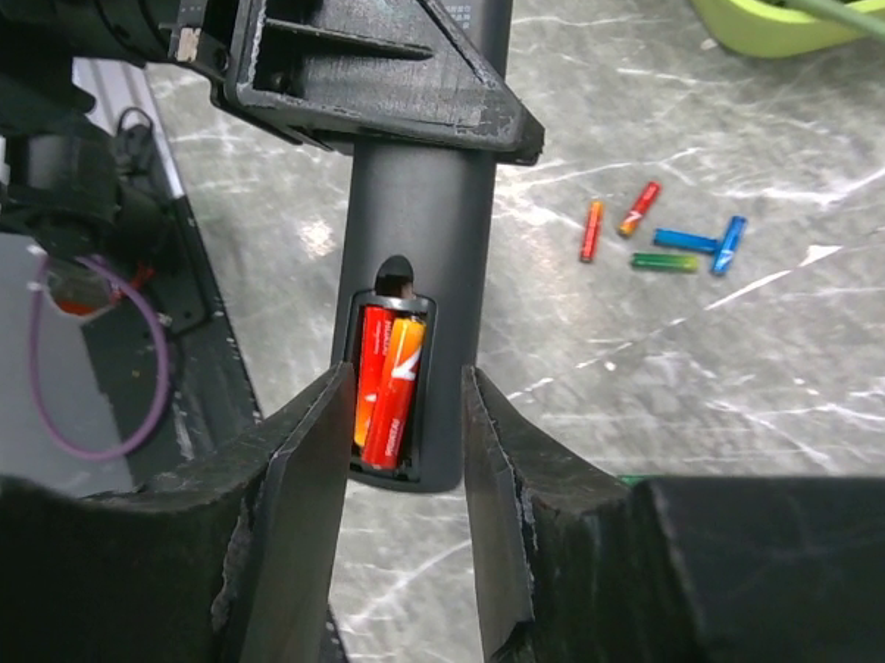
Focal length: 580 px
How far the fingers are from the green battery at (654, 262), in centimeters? 31.3 centimeters
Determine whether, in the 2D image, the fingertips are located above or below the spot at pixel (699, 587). above
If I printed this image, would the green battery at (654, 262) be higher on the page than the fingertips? yes
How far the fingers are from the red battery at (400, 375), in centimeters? 2.1 centimeters
